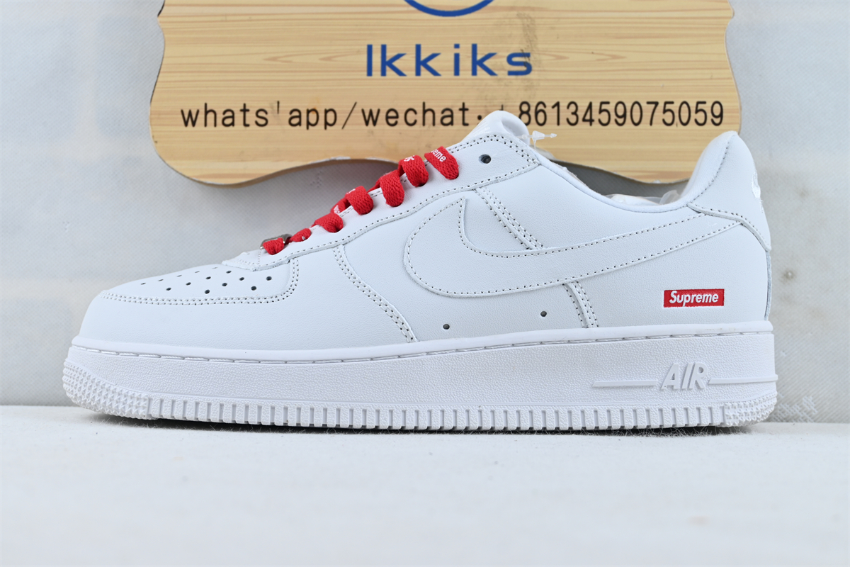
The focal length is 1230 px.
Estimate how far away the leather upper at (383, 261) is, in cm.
51.4
